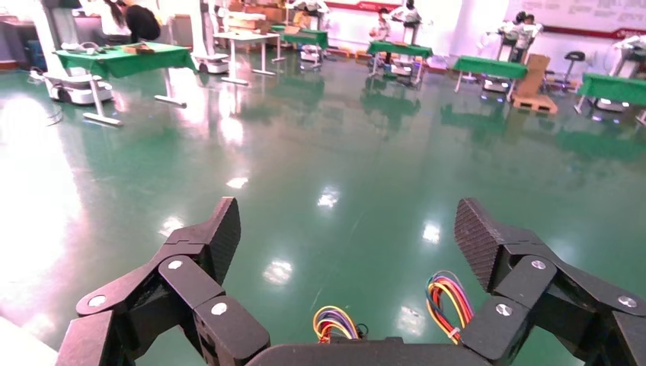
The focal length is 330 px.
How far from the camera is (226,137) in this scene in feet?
10.679

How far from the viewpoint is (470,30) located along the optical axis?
19.336 ft

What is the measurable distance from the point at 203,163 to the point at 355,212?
1.379 meters

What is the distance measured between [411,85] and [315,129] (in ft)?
7.782

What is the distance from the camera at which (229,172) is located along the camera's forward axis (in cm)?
269.9

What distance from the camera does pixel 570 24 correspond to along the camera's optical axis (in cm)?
509.7

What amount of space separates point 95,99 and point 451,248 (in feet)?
12.803

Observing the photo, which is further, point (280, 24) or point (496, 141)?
point (280, 24)

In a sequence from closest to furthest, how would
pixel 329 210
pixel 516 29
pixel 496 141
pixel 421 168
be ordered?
pixel 329 210 < pixel 421 168 < pixel 496 141 < pixel 516 29

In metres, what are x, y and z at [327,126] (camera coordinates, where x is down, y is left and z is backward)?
(-0.643, -0.031, -3.589)

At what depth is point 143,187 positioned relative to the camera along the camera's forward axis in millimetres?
2471

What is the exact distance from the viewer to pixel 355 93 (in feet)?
15.234

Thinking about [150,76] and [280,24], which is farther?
[280,24]

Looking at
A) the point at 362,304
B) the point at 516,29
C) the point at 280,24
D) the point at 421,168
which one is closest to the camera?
the point at 362,304

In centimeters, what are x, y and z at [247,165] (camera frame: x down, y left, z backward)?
(-17.6, 65.7, -281.0)

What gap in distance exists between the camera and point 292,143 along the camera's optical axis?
3.210 meters

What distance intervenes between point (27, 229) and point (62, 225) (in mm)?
185

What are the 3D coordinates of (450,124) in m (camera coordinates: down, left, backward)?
(-0.718, -1.454, -3.840)

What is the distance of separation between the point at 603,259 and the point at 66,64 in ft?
15.804

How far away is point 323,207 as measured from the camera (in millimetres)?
2359

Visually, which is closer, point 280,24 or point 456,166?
point 456,166

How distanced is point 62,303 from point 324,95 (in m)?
3.650

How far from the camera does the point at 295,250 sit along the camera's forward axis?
6.474 feet
